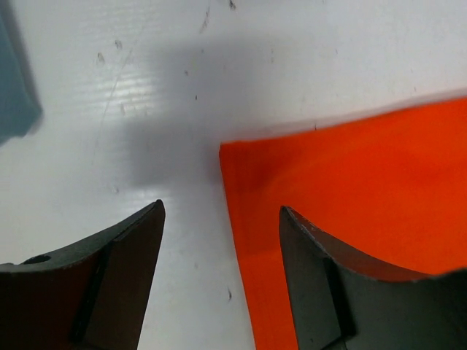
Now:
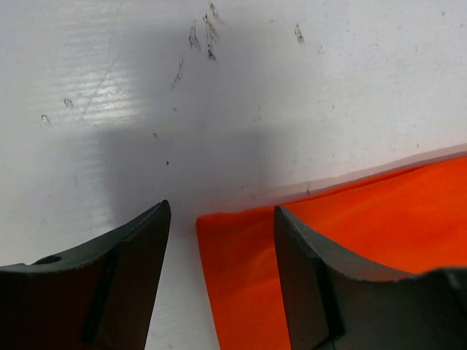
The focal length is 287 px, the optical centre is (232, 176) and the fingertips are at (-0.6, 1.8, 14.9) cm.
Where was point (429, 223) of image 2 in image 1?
[428, 163]
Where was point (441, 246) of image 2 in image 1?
[440, 187]
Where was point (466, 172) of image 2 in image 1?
[461, 114]
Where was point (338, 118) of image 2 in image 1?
[341, 62]
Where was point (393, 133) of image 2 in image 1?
[392, 76]
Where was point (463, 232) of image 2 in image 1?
[461, 174]
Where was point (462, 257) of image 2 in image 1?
[461, 199]
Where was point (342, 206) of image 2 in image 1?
[346, 141]
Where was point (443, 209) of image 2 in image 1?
[440, 150]
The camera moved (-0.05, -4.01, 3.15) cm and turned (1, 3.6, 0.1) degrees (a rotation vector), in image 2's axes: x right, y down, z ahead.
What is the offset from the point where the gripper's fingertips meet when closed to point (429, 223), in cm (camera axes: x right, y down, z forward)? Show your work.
Match in image 1: (428, 163)
Lens distortion: small
Without the rotation = (428, 163) rotated by (-1, -3.6, -0.1) degrees = (402, 168)
Parallax in y = 168 − 223 = -55 px
Pixels from centre = 168 − 176 = -8 px
Depth = (focal length × move down − pixels from centre × move ahead) ÷ parallax = (287 × (-4.01) − (-8) × 3.15) ÷ (-55) = (-1150.87 − (-25.2)) ÷ (-55) = -1125.67 ÷ (-55) = 20.5 cm
Right of the camera ≈ 14.3 cm
Down from the camera ≈ 3.4 cm
Offset = (right, down, depth) − fingertips = (14.3, 3.4, 20.5) − (-0.6, 1.8, 14.9) = (14.9, 1.6, 5.6) cm
Would the fingertips close on that exact spot? no
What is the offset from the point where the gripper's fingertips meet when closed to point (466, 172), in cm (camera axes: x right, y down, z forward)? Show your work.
Match in image 1: (461, 114)
Lens distortion: small
Without the rotation = (461, 114) rotated by (-1, -3.6, -0.1) degrees = (432, 122)
Parallax in y = 122 − 172 = -50 px
Pixels from centre = 122 − 176 = -54 px
Depth = (focal length × move down − pixels from centre × move ahead) ÷ parallax = (287 × (-4.01) − (-54) × 3.15) ÷ (-50) = (-1150.87 − (-170.1)) ÷ (-50) = -980.77 ÷ (-50) = 19.6 cm
Right of the camera ≈ 16.3 cm
Down from the camera ≈ -0.3 cm
Offset = (right, down, depth) − fingertips = (16.3, -0.3, 19.6) − (-0.6, 1.8, 14.9) = (16.9, -2.1, 4.7) cm
Would the fingertips close on that exact spot? no
